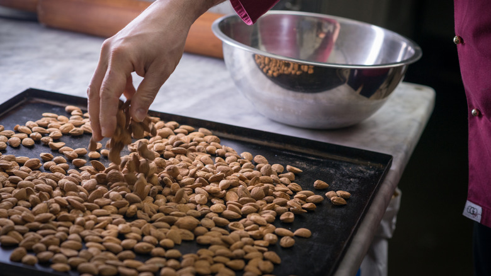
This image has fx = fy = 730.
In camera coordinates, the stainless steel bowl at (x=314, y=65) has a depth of 1165mm.
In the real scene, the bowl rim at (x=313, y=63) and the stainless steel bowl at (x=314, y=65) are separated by 5mm, point to point.
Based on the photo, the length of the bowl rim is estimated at 360mm.
